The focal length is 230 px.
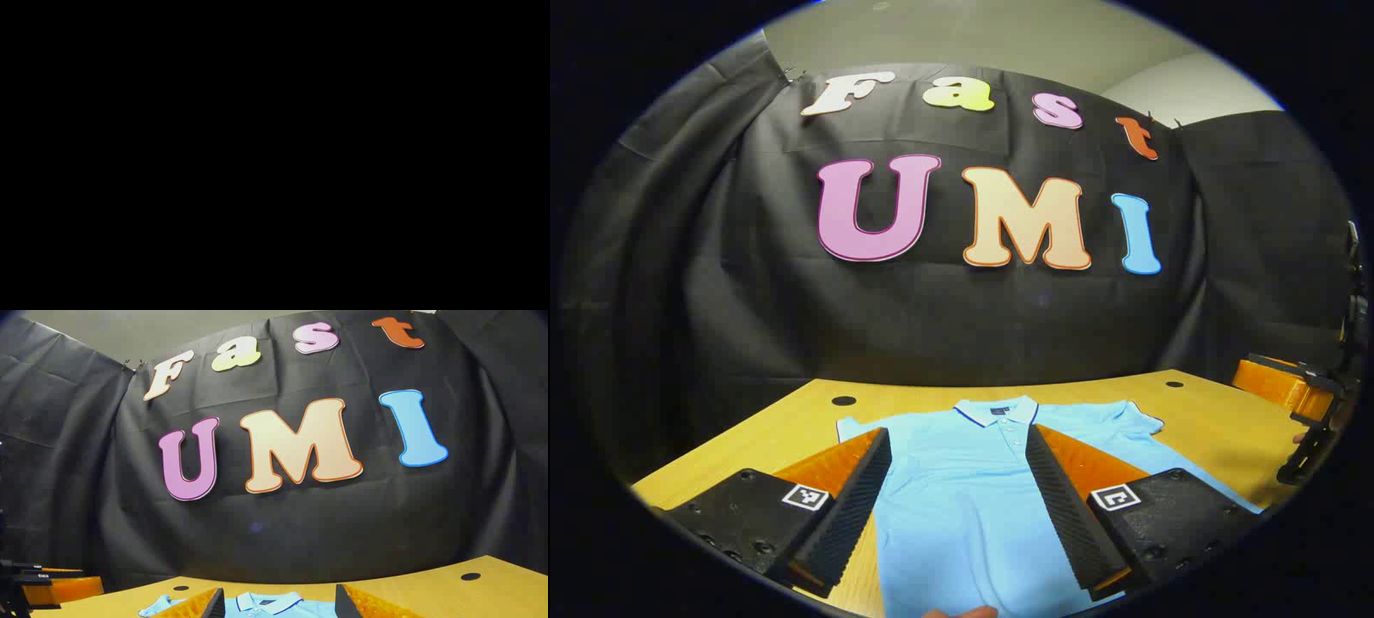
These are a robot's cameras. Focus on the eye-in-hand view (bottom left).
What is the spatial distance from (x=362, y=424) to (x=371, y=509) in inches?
11.86

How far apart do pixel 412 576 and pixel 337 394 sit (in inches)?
27.29

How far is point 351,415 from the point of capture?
684 mm

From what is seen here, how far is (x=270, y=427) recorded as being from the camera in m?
0.737

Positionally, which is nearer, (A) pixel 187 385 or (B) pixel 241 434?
(B) pixel 241 434

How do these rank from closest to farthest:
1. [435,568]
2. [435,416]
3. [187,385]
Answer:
[435,568] → [435,416] → [187,385]

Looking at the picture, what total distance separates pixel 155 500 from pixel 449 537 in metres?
1.032

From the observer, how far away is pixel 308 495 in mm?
651

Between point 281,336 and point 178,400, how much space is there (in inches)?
22.45

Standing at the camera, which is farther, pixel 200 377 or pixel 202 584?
pixel 200 377

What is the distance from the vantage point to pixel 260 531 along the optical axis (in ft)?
2.191

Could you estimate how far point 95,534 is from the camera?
69.0cm

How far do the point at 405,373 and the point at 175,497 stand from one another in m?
0.998

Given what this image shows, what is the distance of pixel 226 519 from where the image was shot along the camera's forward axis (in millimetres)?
701

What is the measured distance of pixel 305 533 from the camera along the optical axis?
2.071 feet

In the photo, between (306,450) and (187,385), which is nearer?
(306,450)

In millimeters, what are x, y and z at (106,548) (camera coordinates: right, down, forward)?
(-771, 404, 735)

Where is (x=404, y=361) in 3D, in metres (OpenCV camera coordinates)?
(0.501, -0.481, 0.688)

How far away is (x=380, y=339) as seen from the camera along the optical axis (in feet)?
2.449

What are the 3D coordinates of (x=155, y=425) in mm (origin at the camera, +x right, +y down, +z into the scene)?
(-498, -201, 854)

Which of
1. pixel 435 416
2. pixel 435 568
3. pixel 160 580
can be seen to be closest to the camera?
pixel 435 568

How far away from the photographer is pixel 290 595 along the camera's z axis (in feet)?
1.606

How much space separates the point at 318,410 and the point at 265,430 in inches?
7.61
